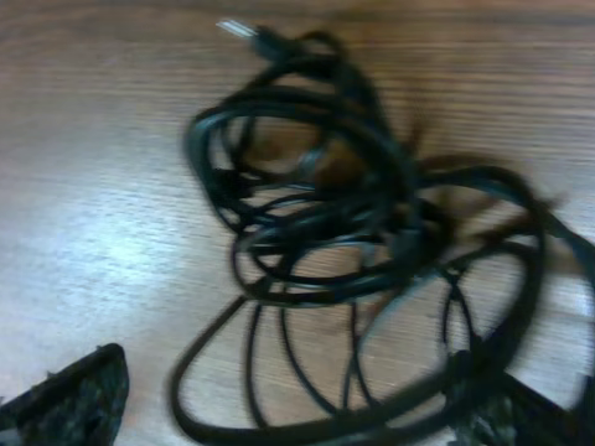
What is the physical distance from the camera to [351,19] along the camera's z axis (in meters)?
0.129

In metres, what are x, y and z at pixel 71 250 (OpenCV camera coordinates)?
(-0.122, 0.015, 0.214)

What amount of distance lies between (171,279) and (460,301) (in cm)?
13.5

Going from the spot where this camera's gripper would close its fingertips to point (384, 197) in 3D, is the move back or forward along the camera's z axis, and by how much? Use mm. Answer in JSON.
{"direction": "forward", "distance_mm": 35}

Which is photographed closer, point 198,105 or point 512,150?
point 512,150

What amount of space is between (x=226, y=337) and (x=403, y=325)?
0.091 m

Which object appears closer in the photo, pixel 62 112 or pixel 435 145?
pixel 435 145

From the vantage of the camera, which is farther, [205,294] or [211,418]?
[211,418]

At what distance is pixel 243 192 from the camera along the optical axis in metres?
0.157

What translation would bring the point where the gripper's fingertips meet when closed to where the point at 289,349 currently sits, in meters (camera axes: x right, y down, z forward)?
(-0.002, 0.029, 0.106)

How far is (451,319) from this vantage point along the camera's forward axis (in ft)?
0.549

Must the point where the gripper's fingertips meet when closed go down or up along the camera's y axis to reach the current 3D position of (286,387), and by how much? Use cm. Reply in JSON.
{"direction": "down", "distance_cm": 5.3}

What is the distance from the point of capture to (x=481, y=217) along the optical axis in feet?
0.477

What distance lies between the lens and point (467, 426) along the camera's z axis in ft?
0.279

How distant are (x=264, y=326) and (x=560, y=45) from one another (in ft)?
0.528

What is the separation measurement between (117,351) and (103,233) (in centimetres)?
13.0

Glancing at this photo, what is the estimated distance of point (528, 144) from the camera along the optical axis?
13.1cm

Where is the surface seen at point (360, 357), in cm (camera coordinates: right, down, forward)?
(2.9, 6.3, 19.0)

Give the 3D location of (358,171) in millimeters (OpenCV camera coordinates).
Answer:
(22, -18, 145)

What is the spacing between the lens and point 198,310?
207mm

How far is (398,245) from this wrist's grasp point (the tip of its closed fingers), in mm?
67

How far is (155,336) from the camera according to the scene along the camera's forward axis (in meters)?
0.225

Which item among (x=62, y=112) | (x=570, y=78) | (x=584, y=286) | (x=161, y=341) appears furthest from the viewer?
(x=161, y=341)

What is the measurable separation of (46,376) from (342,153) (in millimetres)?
270

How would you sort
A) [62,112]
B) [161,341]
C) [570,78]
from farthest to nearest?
[161,341] > [62,112] > [570,78]

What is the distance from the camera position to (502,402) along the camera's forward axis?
2.83 inches

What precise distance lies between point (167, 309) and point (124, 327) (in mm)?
38
